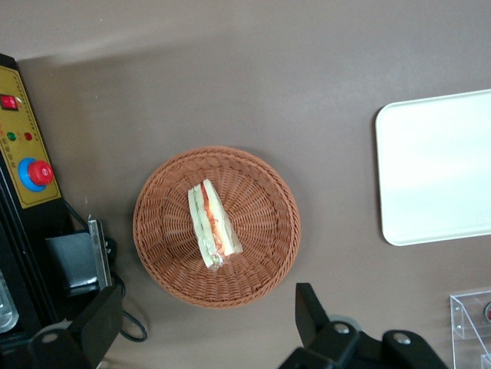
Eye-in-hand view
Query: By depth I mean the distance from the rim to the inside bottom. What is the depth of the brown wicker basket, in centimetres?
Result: 4.5 cm
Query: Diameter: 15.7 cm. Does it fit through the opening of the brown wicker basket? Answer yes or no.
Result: yes
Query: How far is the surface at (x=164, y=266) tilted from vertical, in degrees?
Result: 27 deg
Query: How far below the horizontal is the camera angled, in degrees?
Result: 80 deg
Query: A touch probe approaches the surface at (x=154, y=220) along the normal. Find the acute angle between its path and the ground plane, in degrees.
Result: 31 deg
